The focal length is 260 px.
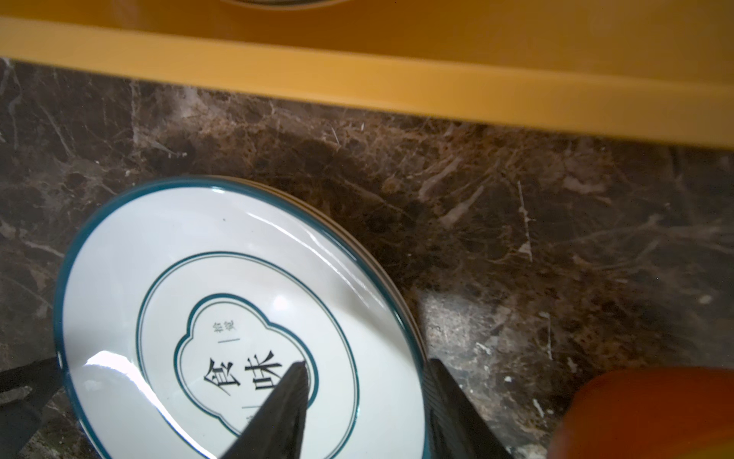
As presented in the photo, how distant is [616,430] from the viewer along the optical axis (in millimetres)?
80

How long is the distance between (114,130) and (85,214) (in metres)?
0.06

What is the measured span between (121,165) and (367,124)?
0.14m

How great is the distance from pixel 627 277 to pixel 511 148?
7.3 cm

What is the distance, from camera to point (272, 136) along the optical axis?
4.96 inches

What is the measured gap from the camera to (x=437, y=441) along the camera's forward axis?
80 mm

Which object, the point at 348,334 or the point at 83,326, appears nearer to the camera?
the point at 348,334

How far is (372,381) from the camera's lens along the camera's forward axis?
0.12m

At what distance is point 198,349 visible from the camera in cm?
14.1

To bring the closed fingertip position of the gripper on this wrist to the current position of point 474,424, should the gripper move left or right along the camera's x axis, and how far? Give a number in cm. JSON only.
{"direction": "right", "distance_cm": 2.8}

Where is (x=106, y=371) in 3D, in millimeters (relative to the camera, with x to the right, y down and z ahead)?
(-151, 78, 148)

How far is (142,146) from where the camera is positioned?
0.14 metres

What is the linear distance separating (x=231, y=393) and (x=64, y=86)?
18.3 cm

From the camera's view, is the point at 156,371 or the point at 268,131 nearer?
the point at 268,131

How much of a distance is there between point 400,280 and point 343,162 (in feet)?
0.20

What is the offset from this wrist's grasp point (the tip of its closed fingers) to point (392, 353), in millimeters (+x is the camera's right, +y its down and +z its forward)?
(12, 0, 16)

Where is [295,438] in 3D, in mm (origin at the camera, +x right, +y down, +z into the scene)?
(-22, 62, 80)

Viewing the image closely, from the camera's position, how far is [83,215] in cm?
15.6

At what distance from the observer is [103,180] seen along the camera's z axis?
0.487 ft

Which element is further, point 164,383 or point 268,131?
point 164,383

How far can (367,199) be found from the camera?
124 mm

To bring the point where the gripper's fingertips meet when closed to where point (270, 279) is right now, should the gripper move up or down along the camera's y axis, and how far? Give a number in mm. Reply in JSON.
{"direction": "up", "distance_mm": 28}

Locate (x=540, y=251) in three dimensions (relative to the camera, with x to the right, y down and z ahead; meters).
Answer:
(0.077, 0.010, 0.115)

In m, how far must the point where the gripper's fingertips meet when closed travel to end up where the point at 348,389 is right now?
0.04

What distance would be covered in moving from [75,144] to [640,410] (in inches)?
10.98
